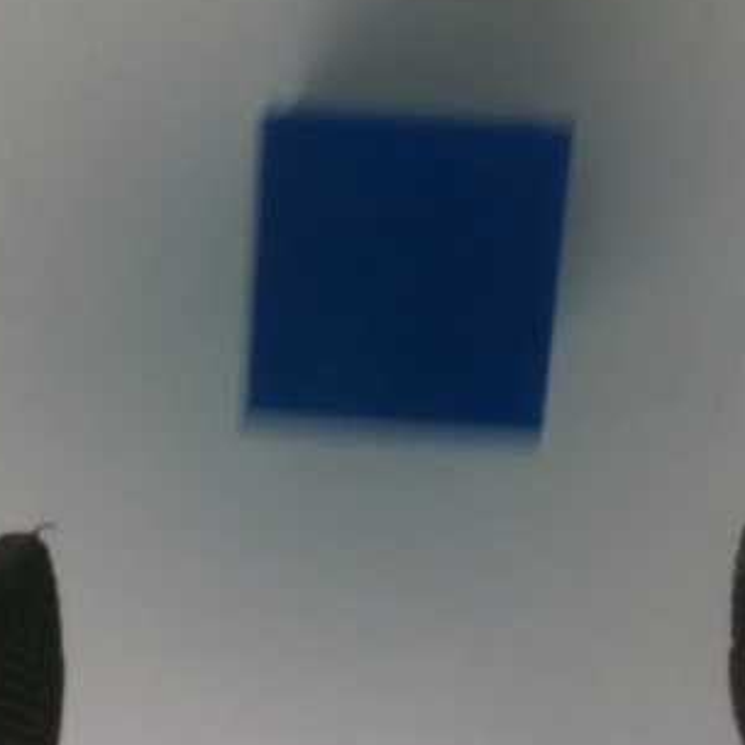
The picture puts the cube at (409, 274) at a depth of 17.1 cm.
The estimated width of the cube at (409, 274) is 4.8 cm.
